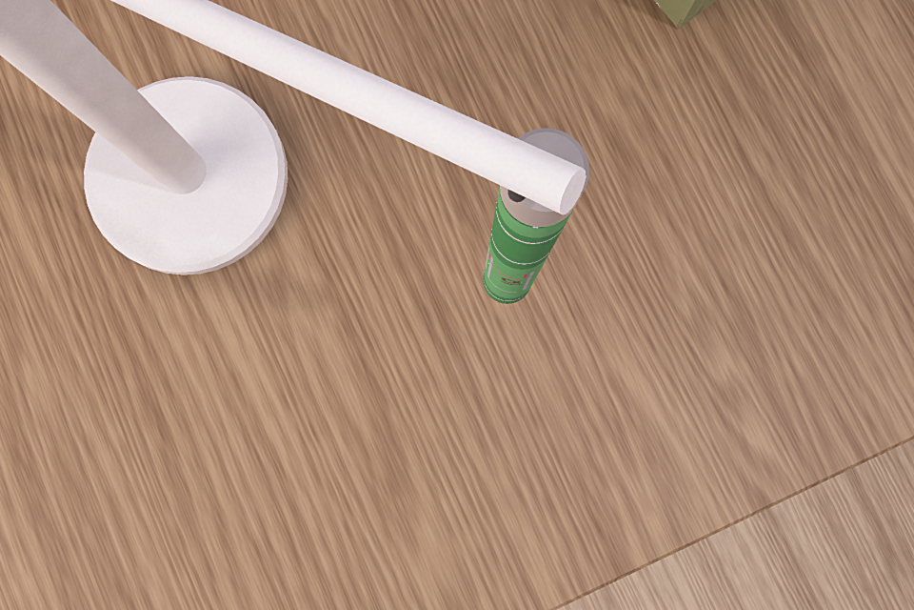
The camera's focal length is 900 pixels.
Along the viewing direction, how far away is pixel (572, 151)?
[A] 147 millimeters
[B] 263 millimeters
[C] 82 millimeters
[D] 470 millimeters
[A]
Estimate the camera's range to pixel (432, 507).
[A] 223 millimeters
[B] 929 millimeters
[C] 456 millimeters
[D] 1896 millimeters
[C]
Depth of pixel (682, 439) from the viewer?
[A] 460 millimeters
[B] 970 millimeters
[A]
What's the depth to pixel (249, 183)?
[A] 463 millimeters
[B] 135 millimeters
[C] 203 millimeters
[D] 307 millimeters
[A]
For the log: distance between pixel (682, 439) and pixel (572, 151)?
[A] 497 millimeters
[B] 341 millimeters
[B]
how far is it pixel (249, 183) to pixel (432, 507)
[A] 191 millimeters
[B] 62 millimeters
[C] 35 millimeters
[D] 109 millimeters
[A]
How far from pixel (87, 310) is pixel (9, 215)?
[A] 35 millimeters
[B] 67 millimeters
[B]
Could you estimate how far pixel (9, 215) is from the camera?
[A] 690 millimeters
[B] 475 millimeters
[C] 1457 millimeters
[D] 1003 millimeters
[B]
